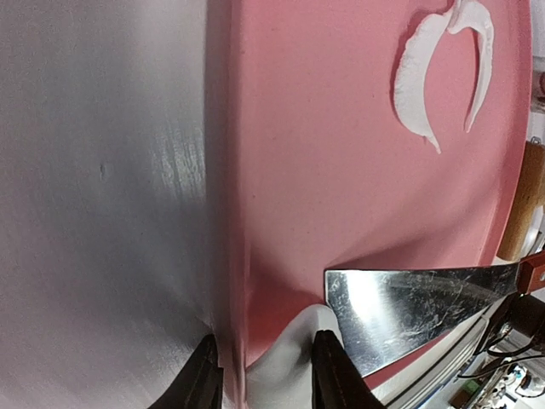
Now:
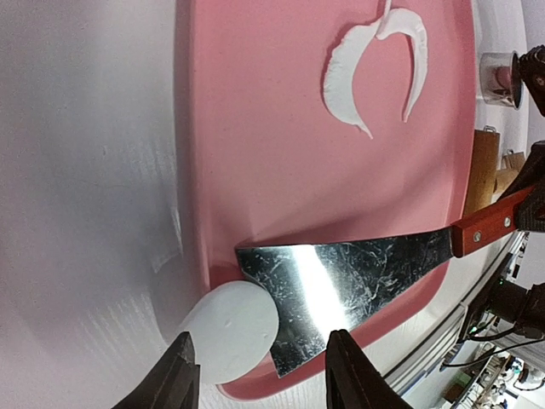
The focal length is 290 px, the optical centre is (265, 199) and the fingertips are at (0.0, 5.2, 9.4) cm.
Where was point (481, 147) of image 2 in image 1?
[528, 161]
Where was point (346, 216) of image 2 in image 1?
[411, 239]
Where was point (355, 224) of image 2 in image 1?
[418, 248]
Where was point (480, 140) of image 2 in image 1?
[528, 152]
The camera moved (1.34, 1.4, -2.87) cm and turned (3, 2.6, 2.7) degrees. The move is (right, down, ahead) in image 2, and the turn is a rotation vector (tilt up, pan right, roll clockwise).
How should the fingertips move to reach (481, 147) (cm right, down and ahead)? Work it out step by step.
In image 1: (528, 161)
Lens distortion: too large to triangulate
Depth by eye ~ 20.2 cm
Right of the camera ~ 18.9 cm
Down from the camera ~ -4.5 cm
Offset = (right, down, depth) - fingertips = (18.9, -4.5, 20.2) - (0.0, 5.2, 9.4) = (18.9, -9.7, 10.8) cm
If I closed now, would that point be between the fingertips? no
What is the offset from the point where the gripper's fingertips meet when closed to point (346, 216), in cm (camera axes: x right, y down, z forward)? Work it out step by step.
In image 1: (411, 239)
Lens distortion: too large to triangulate
Depth by eye ~ 15.2 cm
Right of the camera = (x - centre x) * depth / focal length = (346 - 265) * 15.2 / 290 = 4.2 cm
Down from the camera = (y - centre y) * depth / focal length = (216 - 199) * 15.2 / 290 = 0.9 cm
Offset = (right, down, depth) - fingertips = (4.2, 0.9, 15.2) - (0.0, 5.2, 9.4) = (4.2, -4.3, 5.8) cm
If I closed now, would that point be between the fingertips? no
